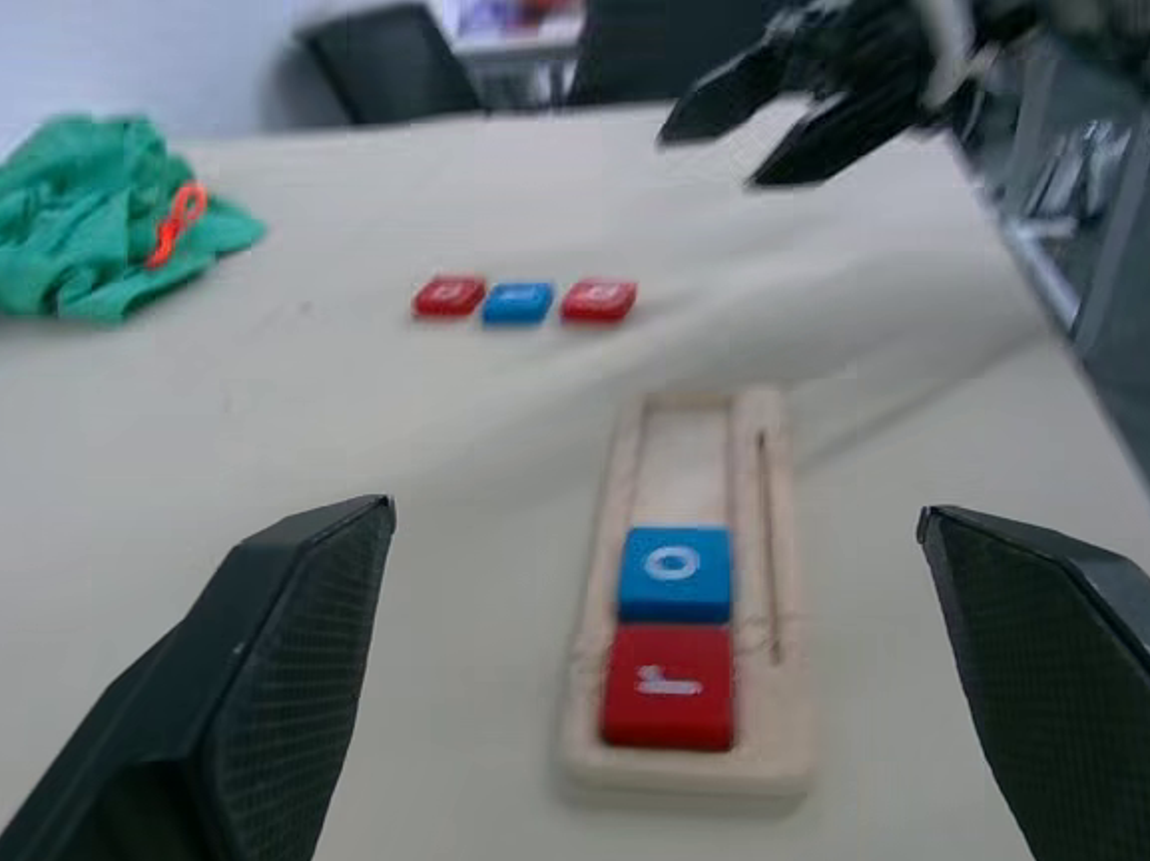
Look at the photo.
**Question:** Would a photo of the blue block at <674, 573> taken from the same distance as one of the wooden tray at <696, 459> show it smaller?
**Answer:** yes

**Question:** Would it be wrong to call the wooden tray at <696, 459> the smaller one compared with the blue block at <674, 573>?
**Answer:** yes

